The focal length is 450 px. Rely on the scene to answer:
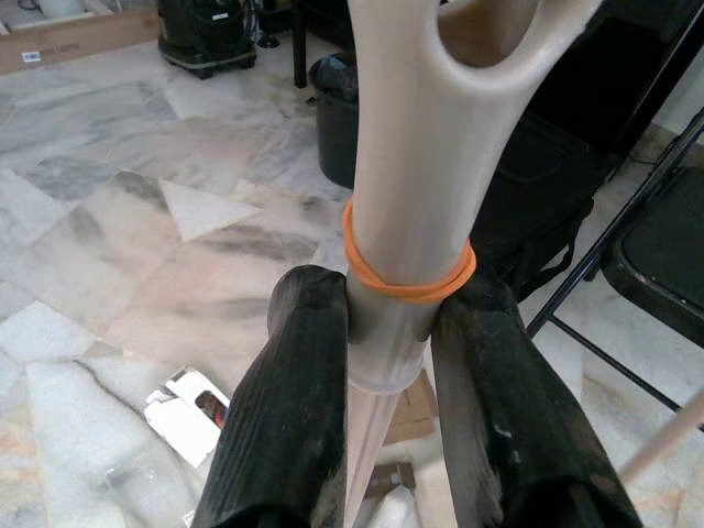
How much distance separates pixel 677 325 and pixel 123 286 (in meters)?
1.02

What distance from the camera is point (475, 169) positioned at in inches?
2.58

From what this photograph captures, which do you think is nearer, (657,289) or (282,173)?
(657,289)

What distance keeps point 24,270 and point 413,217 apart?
48.29 inches

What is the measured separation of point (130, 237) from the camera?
109.1 centimetres

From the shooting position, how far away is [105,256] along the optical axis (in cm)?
105.1

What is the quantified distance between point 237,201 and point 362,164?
1175 mm

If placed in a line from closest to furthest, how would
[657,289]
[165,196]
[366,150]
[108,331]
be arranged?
[366,150] → [657,289] → [108,331] → [165,196]

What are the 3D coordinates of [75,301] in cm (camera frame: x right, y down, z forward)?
(-61.3, 8.2, 98.5)

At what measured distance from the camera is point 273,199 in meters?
1.20

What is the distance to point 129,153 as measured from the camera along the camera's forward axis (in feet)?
4.25

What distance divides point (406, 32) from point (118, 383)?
0.98m

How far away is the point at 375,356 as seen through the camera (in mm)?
104

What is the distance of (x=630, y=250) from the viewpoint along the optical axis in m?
0.63

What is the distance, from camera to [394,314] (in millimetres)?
87

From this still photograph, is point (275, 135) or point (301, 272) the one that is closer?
point (301, 272)

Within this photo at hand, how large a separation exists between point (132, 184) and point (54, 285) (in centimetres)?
34.4

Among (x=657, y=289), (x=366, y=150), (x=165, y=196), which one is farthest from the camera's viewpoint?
(x=165, y=196)

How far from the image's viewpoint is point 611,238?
2.207 feet

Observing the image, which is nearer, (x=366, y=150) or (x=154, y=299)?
(x=366, y=150)

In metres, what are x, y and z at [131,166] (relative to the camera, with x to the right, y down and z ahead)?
(-0.625, -0.275, 1.256)

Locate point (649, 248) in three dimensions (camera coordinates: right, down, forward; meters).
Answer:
(0.420, -0.024, 0.634)

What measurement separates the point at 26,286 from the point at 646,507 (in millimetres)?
1338
